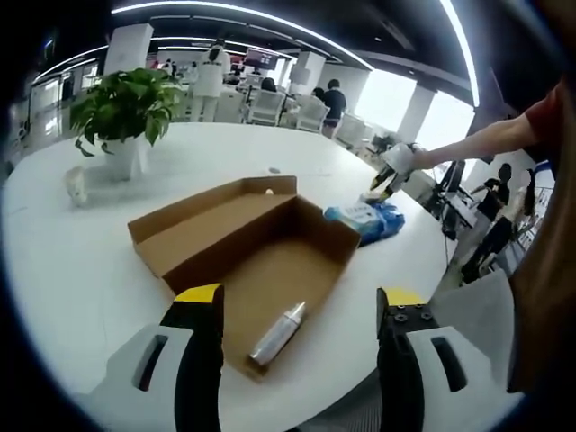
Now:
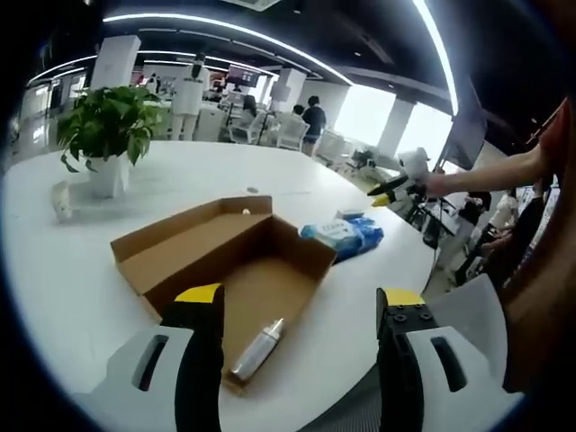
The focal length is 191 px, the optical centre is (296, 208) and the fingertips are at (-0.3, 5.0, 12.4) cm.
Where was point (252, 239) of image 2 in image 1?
[276, 220]
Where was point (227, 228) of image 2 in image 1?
[250, 208]
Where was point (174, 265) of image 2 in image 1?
[194, 247]
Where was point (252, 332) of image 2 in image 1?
[273, 315]
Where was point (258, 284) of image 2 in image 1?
[281, 267]
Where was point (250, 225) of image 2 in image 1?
[274, 205]
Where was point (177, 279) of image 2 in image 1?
[199, 260]
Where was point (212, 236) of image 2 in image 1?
[235, 216]
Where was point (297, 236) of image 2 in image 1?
[321, 217]
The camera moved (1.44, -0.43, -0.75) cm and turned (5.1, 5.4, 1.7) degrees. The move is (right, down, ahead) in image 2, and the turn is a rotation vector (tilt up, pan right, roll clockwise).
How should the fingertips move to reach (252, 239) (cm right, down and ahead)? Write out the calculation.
In image 1: (276, 220)
Lens distortion: small
With the camera's turn undone = (276, 220) rotated by (-5.1, -5.4, -1.7) degrees = (258, 238)
Parallax in x = 258 - 252 = 6 px, too small to triangulate
Depth ~ 35.4 cm
Right of the camera ~ -8.3 cm
Down from the camera ~ 6.0 cm
Offset = (right, down, depth) - fingertips = (-8.3, 6.0, 35.4) - (-0.3, 5.0, 12.4) = (-8.0, 1.0, 23.0) cm
Between the fingers? no
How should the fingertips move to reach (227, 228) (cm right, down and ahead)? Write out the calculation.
In image 1: (250, 208)
Lens distortion: small
With the camera's turn undone = (250, 208) rotated by (-5.1, -5.4, -1.7) degrees = (230, 227)
Parallax in x = 230 - 227 = 3 px, too small to triangulate
Depth ~ 34.4 cm
Right of the camera ~ -13.0 cm
Down from the camera ~ 3.7 cm
Offset = (right, down, depth) - fingertips = (-13.0, 3.7, 34.4) - (-0.3, 5.0, 12.4) = (-12.7, -1.3, 22.0) cm
Between the fingers? no
